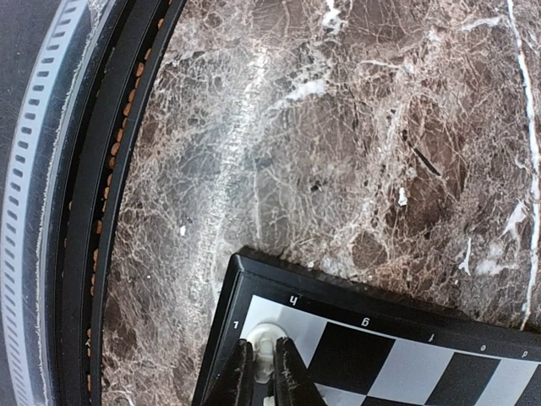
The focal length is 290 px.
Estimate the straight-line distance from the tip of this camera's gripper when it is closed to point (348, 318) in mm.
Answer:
38

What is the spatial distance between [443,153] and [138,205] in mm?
154

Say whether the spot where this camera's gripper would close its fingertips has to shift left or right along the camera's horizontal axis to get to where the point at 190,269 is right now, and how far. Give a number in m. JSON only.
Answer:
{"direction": "left", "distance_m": 0.036}

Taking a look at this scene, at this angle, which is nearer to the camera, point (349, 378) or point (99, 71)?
point (349, 378)

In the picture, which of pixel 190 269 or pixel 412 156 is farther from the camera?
pixel 190 269

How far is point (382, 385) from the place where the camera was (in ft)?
0.345

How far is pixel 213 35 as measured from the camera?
13.4cm

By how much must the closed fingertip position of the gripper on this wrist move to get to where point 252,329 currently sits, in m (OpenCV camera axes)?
(-0.005, 0.002, 0.023)

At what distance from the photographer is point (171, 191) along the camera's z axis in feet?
0.459

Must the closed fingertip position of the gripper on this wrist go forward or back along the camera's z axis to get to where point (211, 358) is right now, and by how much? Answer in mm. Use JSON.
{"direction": "forward", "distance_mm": 28}

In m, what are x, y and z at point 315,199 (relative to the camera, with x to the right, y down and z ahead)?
(0.023, -0.002, 0.127)

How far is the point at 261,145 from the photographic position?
0.131m

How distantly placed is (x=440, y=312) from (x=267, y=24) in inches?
6.29

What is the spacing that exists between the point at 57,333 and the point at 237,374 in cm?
17.9

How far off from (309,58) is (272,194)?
6.7 centimetres

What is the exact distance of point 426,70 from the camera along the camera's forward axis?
0.375 feet

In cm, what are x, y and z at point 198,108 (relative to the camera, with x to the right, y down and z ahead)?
(-3.2, -4.7, 13.6)

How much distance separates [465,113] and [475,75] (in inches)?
0.92

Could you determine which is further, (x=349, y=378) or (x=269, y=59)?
(x=269, y=59)

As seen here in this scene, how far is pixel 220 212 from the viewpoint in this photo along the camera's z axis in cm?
13.5

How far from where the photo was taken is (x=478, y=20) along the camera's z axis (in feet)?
0.347

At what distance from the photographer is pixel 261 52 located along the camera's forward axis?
0.425 ft

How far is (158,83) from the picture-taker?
141 millimetres

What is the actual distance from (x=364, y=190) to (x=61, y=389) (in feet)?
0.888

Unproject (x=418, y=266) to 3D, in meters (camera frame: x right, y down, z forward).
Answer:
(0.071, 0.029, 0.118)
